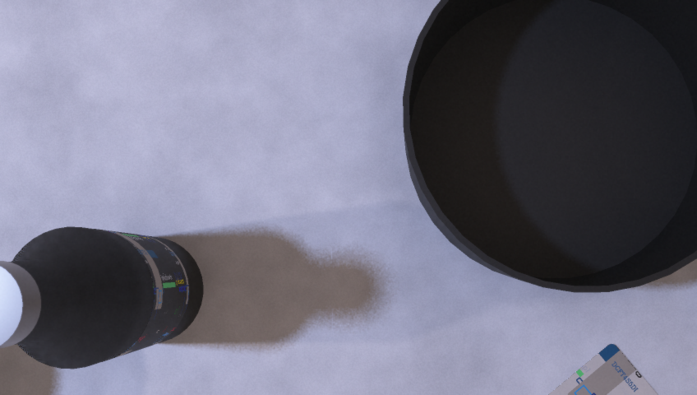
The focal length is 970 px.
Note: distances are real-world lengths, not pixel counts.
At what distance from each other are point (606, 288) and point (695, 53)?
0.489ft

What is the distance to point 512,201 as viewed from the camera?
1.768 ft

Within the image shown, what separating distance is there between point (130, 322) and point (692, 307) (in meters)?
0.31

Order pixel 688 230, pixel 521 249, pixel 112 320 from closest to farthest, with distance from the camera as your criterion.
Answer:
pixel 112 320 < pixel 688 230 < pixel 521 249

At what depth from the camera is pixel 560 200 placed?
0.54 meters

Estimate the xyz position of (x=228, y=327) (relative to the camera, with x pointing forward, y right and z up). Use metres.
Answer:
(0.545, -0.068, -0.073)

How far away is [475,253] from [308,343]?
137 mm

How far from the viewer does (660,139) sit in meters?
0.54

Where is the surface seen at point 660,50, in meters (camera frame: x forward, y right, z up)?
(0.541, 0.174, 0.082)

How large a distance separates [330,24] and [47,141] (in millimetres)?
176

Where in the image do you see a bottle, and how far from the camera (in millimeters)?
[95,295], 381 millimeters

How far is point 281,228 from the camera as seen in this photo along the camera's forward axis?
0.55m

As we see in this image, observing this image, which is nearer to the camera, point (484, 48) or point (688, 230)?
point (688, 230)

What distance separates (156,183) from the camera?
55.2 cm

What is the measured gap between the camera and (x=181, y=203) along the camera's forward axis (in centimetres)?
55.1

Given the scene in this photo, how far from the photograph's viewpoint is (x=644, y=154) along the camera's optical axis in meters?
0.54

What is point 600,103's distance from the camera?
0.54 metres

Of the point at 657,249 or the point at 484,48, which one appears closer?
the point at 657,249
